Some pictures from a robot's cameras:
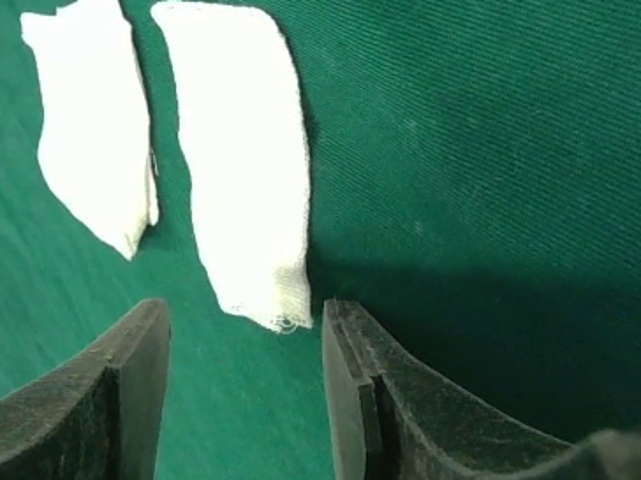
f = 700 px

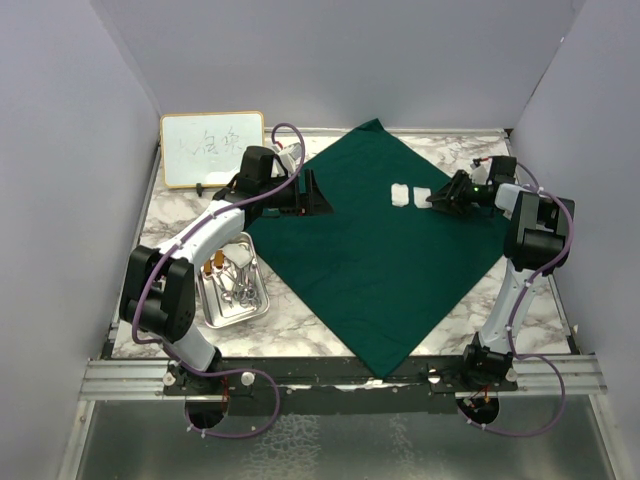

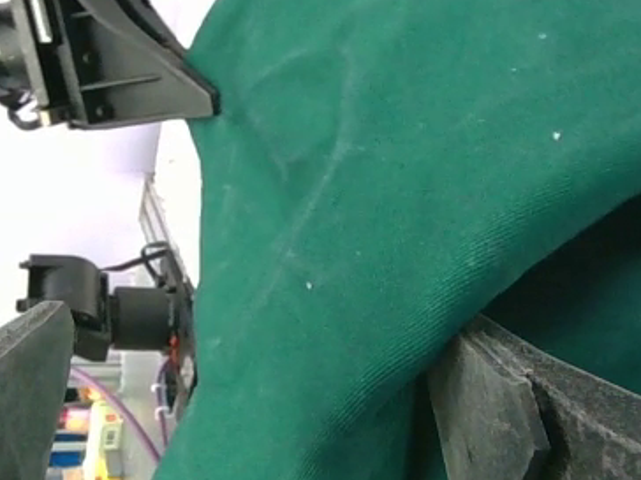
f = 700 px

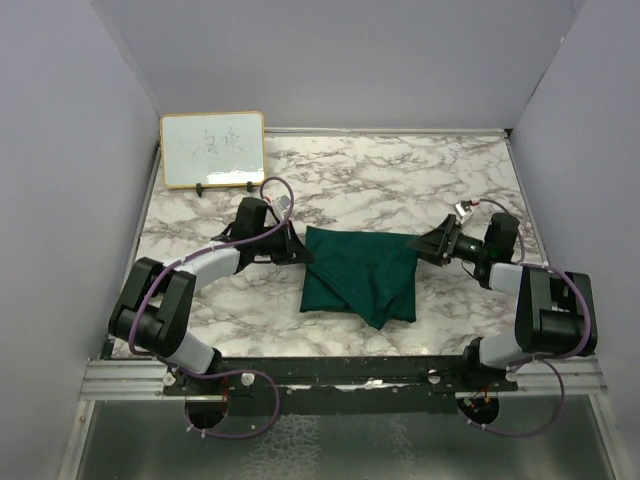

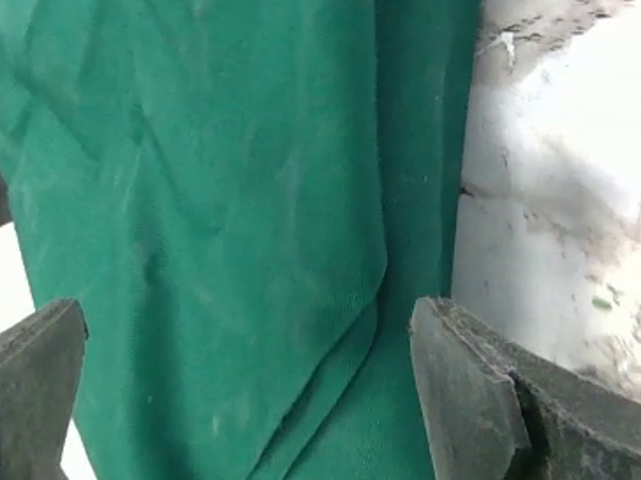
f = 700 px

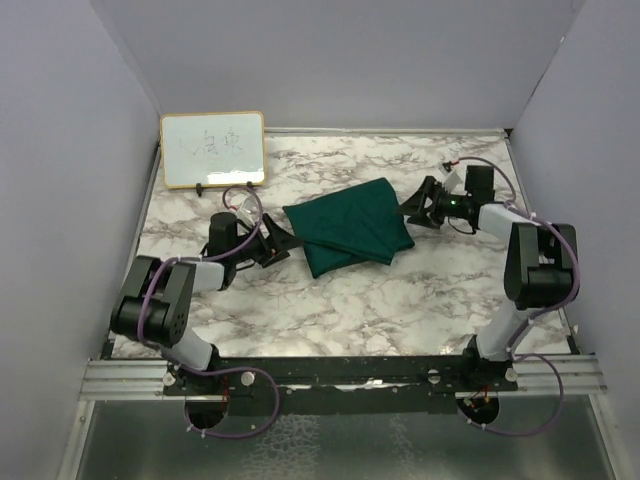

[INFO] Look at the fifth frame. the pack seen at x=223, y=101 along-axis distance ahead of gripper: 58 millimetres.
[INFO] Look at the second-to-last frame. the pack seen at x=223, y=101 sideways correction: Left 7 millimetres.
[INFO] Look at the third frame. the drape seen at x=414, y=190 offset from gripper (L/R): Right 37 millimetres.
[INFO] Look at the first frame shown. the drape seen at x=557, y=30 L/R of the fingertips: Right.
